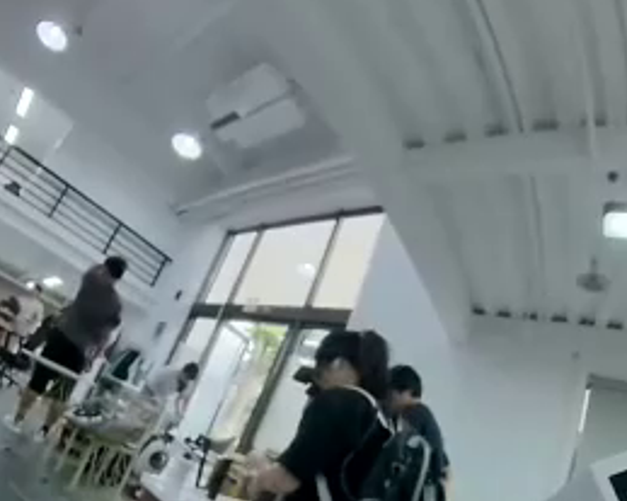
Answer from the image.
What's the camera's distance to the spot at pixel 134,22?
16.5 ft
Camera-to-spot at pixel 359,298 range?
14.4 ft
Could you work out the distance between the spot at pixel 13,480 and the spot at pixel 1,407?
5.5 ft
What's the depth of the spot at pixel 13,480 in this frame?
4.0 ft
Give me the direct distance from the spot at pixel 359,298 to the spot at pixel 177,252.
14.8 ft
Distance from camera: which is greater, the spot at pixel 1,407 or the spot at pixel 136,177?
the spot at pixel 136,177
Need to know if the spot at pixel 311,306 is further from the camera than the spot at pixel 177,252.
no
